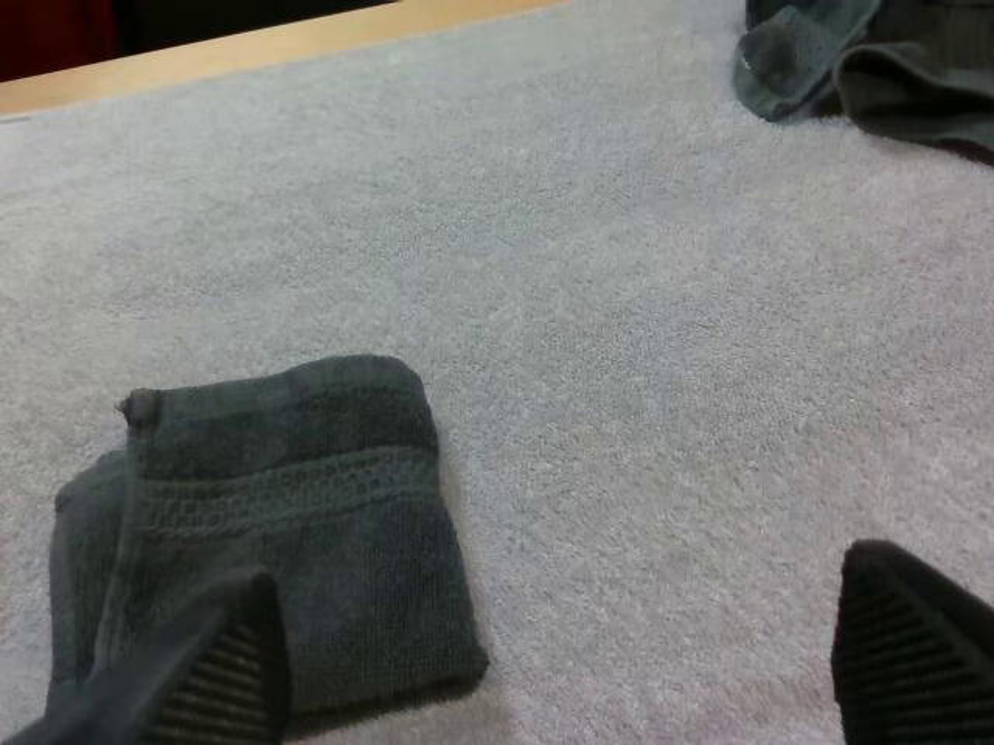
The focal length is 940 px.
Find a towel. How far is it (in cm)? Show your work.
Position in the image: (298, 472)
Opposite edges: (51, 581), (448, 515)
Span in the image = sqrt((448 - 51)^2 + (581 - 515)^2) = 402 px
Actual span: about 14.3 cm
Distance = focal length * actual span / span in the image = 940 * 14.3 / 402 = 33.4 cm
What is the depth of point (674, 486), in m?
0.377
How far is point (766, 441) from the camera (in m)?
0.388
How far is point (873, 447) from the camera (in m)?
0.381
